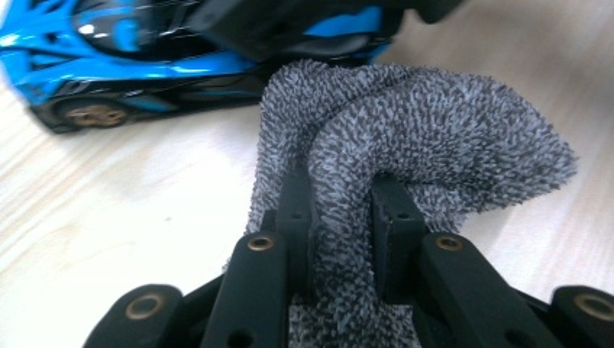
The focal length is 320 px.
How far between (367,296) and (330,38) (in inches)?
3.36

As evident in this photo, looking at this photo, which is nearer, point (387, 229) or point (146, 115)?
point (387, 229)

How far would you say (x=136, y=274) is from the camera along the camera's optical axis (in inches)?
4.53

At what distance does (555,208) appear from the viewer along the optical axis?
13.9 cm

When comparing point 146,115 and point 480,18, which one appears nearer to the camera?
point 146,115

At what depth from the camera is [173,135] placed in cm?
12.8

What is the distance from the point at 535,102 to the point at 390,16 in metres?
0.09

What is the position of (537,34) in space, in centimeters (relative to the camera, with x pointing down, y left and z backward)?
(-7.2, -11.9, -16.1)

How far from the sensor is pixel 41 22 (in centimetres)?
11.0

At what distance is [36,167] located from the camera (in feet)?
0.39

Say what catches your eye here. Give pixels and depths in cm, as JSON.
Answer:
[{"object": "fuzzy grey cloth", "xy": [406, 137], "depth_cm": 8.0}]

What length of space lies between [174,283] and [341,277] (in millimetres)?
73

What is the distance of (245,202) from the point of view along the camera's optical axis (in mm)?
125

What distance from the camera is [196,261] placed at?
118mm

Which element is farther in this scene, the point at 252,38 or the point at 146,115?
the point at 146,115

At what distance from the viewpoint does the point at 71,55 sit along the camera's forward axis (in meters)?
0.11

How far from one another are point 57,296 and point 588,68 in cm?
25.5

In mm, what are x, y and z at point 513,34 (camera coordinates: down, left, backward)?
(-71, -105, -159)
